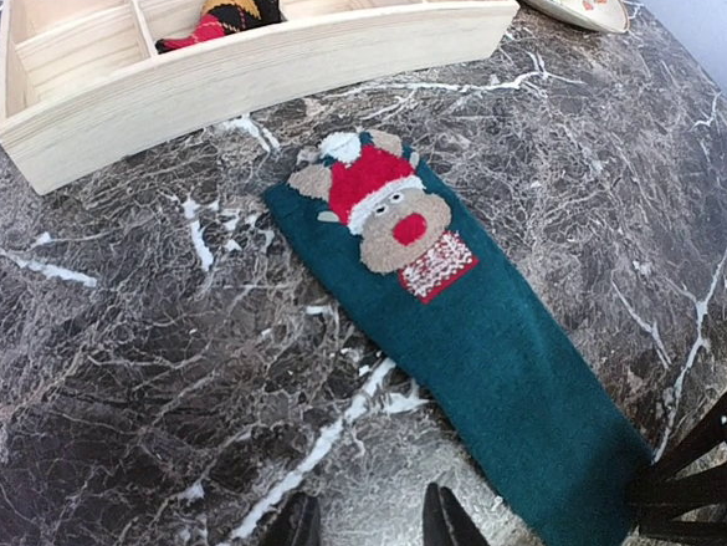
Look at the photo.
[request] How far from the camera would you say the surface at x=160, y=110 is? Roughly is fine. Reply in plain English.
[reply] Its depth is about 0.18 m.
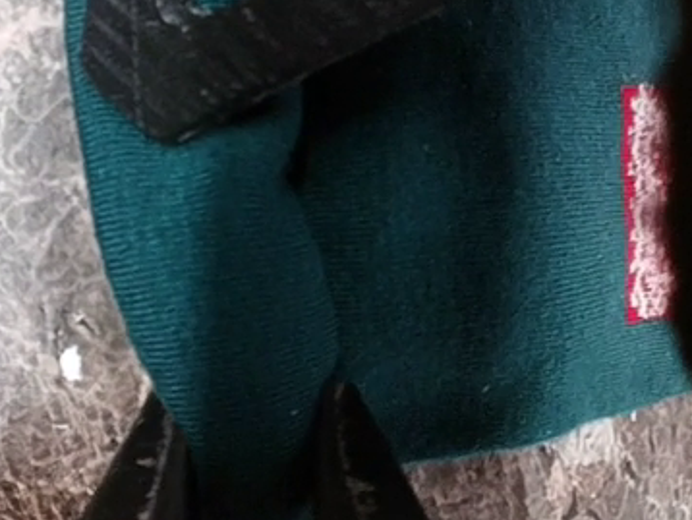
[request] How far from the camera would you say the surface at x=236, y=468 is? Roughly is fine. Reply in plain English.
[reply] Its depth is about 0.08 m.
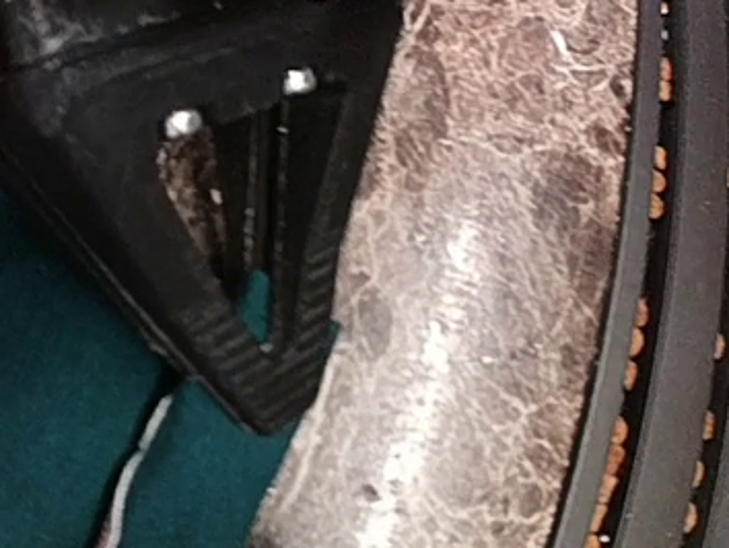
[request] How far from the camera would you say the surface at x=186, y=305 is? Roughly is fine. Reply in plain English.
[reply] Its depth is about 0.10 m.
